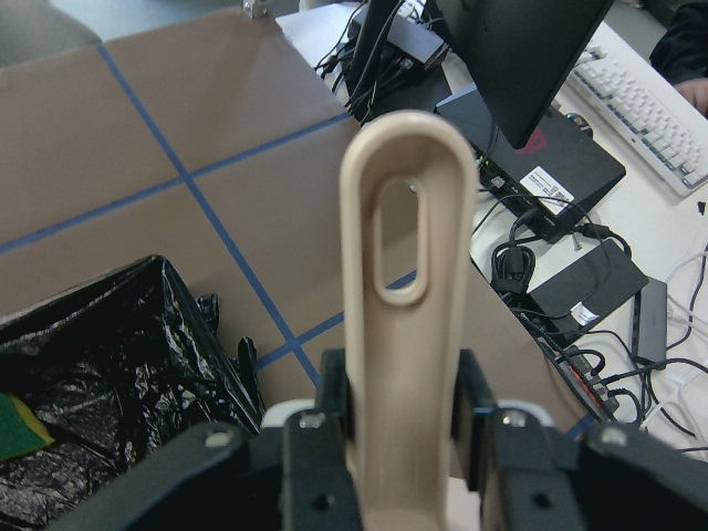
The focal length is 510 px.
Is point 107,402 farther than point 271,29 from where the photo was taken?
No

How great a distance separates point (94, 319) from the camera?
0.43 metres

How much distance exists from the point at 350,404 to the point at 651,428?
24.77 inches

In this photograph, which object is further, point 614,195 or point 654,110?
point 654,110

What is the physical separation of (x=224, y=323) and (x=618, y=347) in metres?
0.51

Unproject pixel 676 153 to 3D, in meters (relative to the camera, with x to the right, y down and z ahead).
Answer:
(0.540, -0.189, 0.868)

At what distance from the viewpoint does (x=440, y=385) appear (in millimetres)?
148

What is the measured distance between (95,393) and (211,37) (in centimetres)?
53.5

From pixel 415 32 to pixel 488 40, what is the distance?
21.1 cm

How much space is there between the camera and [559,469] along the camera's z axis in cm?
9.0

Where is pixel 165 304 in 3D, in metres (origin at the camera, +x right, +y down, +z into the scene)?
(-0.173, 0.036, 0.457)

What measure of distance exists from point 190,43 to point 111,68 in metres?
0.12

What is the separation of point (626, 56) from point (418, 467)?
1051mm

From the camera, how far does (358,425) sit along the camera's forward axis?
0.14 metres

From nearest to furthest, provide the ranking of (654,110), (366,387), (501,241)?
(366,387), (501,241), (654,110)

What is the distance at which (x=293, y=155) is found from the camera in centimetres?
66.6

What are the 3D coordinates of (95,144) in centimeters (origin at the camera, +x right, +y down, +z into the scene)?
(-32.1, -14.6, 62.2)

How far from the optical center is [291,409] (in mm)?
118

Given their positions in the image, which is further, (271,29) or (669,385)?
(271,29)

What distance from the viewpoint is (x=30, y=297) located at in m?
0.52

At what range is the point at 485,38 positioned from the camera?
64.9 centimetres

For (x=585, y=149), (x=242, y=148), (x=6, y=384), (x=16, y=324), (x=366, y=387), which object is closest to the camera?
(x=366, y=387)

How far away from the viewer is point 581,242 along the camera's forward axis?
2.482 feet
